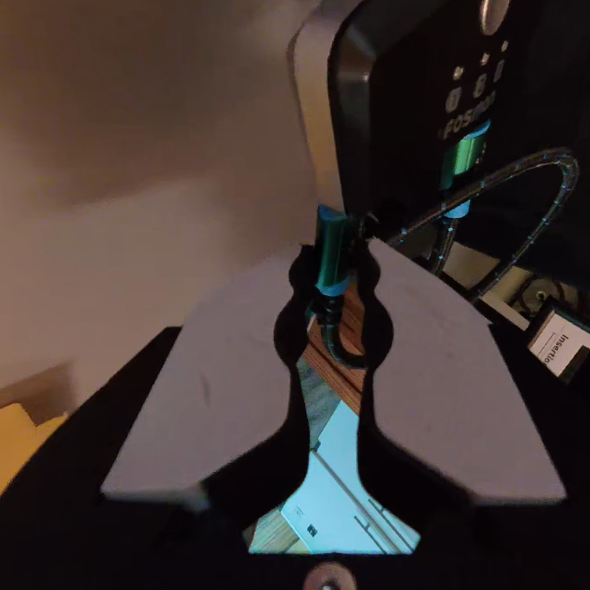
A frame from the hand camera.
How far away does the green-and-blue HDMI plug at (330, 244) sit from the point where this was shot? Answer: 11.7 cm
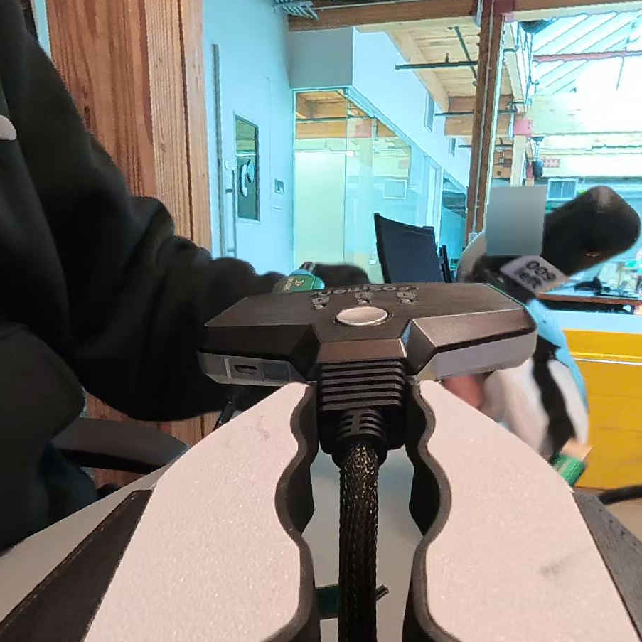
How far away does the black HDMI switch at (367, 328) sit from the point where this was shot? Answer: 15.7 cm
